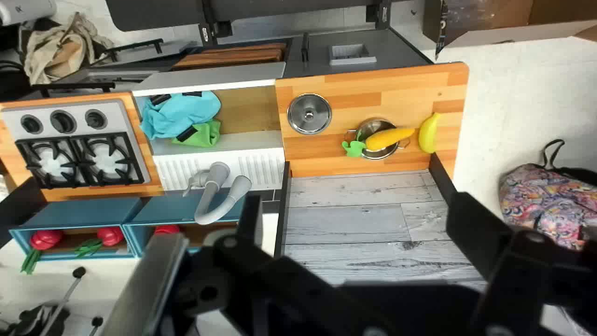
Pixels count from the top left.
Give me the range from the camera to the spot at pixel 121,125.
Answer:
83.7 centimetres
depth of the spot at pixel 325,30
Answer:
120.3 centimetres
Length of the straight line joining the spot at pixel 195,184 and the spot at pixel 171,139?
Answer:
14.4 centimetres
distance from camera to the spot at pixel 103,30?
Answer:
123.6 centimetres
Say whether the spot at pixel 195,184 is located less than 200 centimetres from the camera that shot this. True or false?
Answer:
True
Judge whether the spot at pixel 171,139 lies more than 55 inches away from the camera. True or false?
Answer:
False
